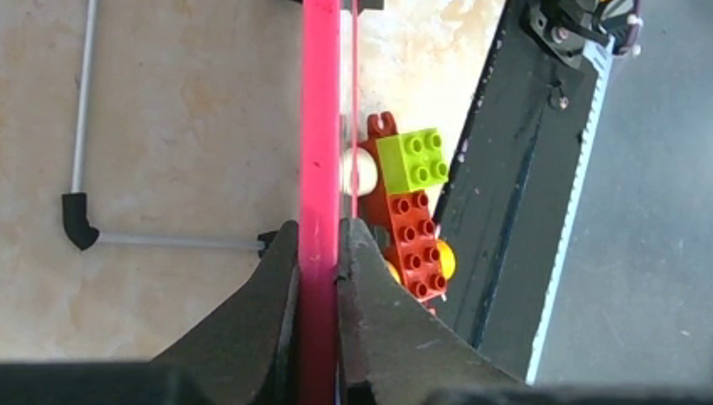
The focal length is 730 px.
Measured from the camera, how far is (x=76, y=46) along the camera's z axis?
0.323 m

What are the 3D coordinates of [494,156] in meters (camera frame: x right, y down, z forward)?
(0.096, -0.033, 0.515)

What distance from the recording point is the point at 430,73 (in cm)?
48.3

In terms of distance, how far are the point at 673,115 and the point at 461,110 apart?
0.297 m

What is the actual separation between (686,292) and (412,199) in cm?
37.2

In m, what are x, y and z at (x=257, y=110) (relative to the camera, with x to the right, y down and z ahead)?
(-0.054, -0.050, 0.387)

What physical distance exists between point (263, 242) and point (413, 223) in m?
0.092

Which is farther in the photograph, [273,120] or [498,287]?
[498,287]

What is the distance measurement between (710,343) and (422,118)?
400mm

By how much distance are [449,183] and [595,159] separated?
0.174 metres

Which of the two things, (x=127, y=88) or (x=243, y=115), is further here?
(x=243, y=115)

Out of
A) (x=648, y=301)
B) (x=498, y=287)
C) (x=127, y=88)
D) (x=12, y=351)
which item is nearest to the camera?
(x=12, y=351)

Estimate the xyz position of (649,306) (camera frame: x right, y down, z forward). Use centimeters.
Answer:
(24.4, 8.5, 62.8)

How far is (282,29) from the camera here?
1.319ft

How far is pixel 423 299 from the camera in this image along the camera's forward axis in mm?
422

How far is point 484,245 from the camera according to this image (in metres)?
0.500

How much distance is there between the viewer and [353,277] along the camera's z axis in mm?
109

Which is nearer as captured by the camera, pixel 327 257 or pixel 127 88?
pixel 327 257

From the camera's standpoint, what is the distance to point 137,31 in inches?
13.52

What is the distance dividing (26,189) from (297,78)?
0.162 m

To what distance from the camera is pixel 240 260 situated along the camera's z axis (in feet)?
1.220

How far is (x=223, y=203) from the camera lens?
1.209 feet

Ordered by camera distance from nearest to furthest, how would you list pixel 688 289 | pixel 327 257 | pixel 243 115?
pixel 327 257, pixel 243 115, pixel 688 289
